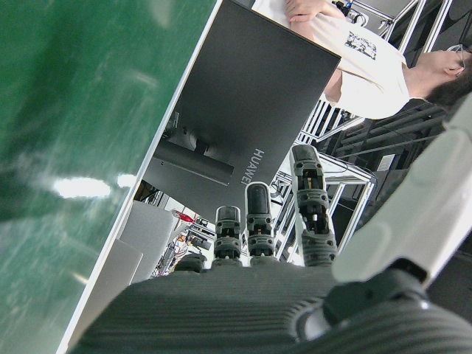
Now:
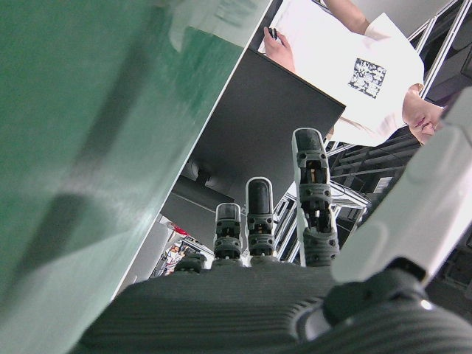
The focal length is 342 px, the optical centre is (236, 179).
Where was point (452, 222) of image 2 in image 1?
on the gripper
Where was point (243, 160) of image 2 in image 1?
[240, 125]
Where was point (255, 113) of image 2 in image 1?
[249, 73]
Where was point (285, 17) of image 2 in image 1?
out of view
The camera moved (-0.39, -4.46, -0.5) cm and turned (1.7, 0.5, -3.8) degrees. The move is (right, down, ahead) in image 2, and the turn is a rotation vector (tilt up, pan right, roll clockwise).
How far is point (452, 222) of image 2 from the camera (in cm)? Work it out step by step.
In image 1: it moves with the camera, so can't triangulate
Depth ≈ 7.2 cm
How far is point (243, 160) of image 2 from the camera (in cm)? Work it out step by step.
In image 1: (240, 125)
Lens distortion: small
Without the rotation = (240, 125) rotated by (-1.7, -0.5, 3.8) degrees = (240, 136)
Parallax in y = 136 − 160 = -24 px
Pixels from centre = 136 − 179 = -43 px
Depth = (focal length × move down − pixels from centre × move ahead) ÷ parallax = (342 × (-4.46) − (-43) × (-0.5)) ÷ (-24) = (-1525.32 − 21.5) ÷ (-24) = -1546.82 ÷ (-24) = 64.5 cm
